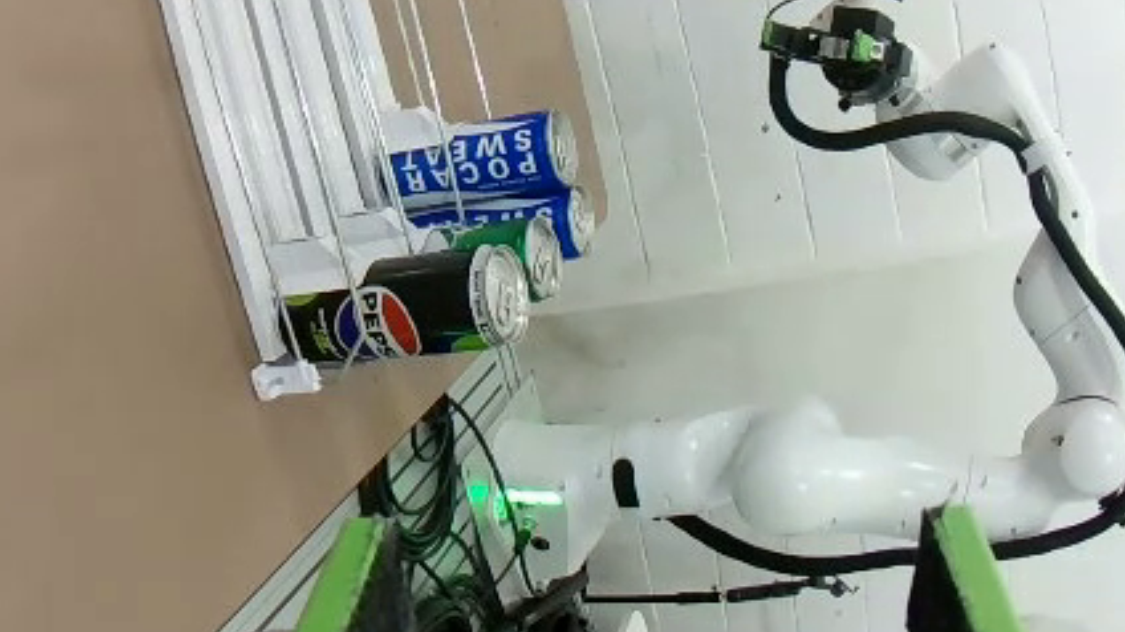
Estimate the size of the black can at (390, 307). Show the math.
Real span ≈ 13.6 cm
Endpoints: (286, 319), (526, 293)
Span in pixels = √((526 - 286)² + (319 - 293)²) = 241 px
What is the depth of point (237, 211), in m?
0.52
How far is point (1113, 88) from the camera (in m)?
1.70
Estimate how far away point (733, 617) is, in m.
2.27
